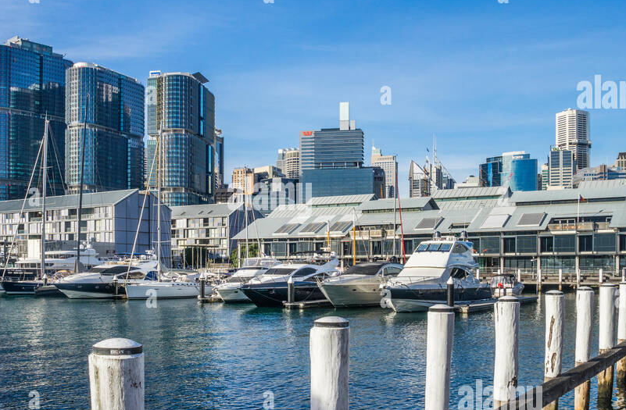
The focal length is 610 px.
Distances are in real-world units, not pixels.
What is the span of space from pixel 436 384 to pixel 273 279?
43.8 meters

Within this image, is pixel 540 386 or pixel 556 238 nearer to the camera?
pixel 540 386

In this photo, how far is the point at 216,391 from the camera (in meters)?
18.9

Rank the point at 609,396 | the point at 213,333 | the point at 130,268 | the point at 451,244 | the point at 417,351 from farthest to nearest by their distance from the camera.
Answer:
1. the point at 130,268
2. the point at 451,244
3. the point at 213,333
4. the point at 417,351
5. the point at 609,396

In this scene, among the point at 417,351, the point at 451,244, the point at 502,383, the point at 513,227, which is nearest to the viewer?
the point at 502,383

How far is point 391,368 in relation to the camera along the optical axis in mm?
22688

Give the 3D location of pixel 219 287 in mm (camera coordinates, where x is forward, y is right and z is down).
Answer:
(56184, -8693, 7739)

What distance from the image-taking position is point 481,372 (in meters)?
21.8

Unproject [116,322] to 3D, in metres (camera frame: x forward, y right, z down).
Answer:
(40.89, -13.56, 8.07)

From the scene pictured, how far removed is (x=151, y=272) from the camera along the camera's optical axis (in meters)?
65.2

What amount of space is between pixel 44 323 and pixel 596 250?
205ft

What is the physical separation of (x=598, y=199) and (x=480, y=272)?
2028cm

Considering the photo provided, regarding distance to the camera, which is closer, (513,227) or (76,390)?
(76,390)

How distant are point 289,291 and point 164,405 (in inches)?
1294

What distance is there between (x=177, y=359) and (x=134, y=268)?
43.5m

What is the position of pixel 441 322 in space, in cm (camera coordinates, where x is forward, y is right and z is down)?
(743, 153, 142)

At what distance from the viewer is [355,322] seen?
127 ft

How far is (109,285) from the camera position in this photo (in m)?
63.3

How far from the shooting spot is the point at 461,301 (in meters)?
43.5

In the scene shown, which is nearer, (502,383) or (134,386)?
(134,386)

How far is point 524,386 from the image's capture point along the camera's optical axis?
1765 centimetres

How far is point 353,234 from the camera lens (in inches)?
3087

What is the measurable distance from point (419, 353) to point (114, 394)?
2385cm
